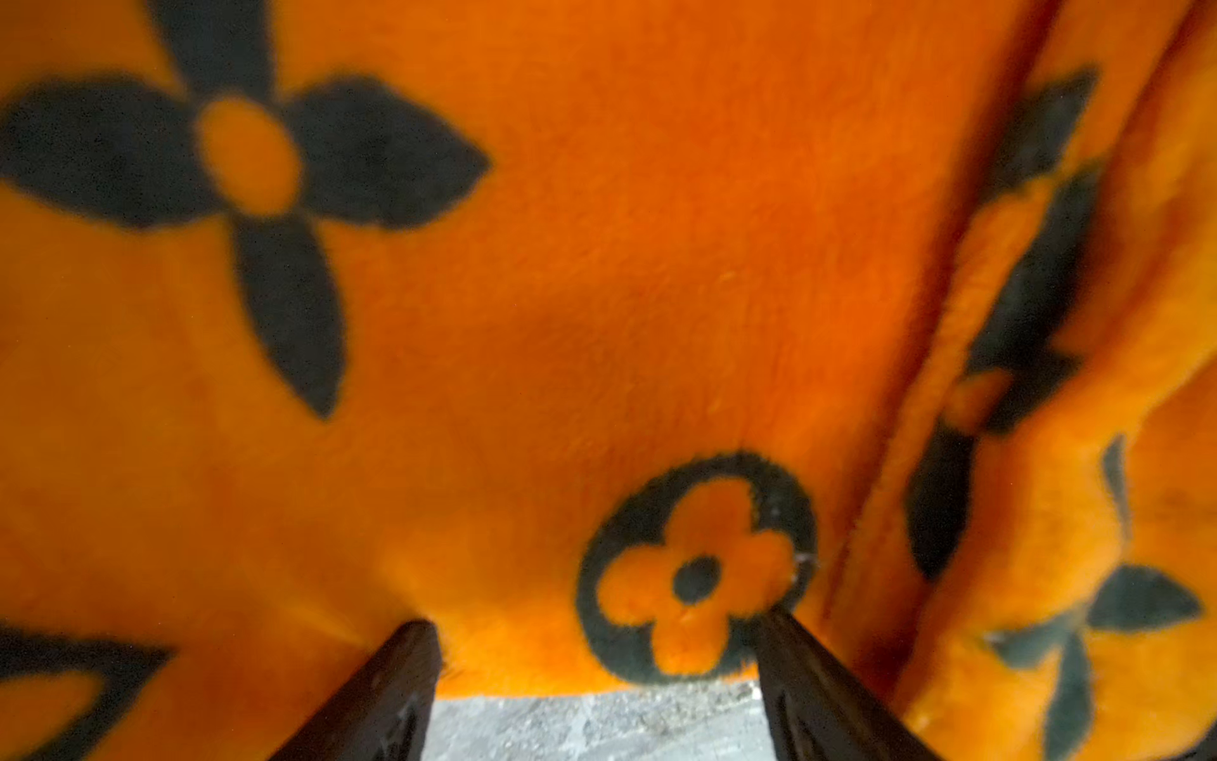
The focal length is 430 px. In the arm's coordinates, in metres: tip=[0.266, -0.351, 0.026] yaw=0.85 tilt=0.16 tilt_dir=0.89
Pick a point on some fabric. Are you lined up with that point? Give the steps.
Fabric: pixel (568, 328)
Where the gripper would land: (603, 621)
Error right in the image ≈ -0.006 m
Error up in the image ≈ 0.066 m
Image right, in the arm's axes = (cos(yaw), sin(yaw)) = (cos(0.85), sin(0.85)) = (0.660, 0.751)
Image up, in the arm's axes = (-sin(yaw), cos(yaw)) = (-0.751, 0.660)
Move = error right × image right + error up × image up = -0.006 × (0.660, 0.751) + 0.066 × (-0.751, 0.660) = (-0.054, 0.039) m
Target = tip + move = (0.266, -0.351) + (-0.054, 0.039) = (0.212, -0.312) m
Distance to move = √((-0.054)² + 0.039²) = 0.067 m
Lined up (within 0.02 m)? 0.067 ≥ 0.02, so no
